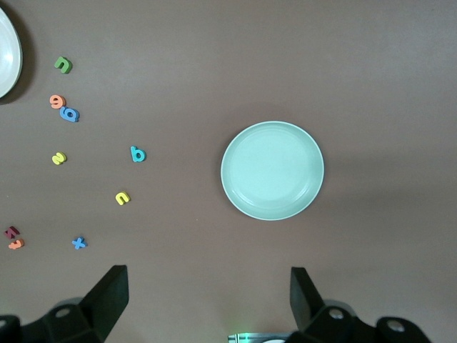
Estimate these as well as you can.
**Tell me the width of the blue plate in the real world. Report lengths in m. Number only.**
0.199

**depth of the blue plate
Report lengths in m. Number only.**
0.553

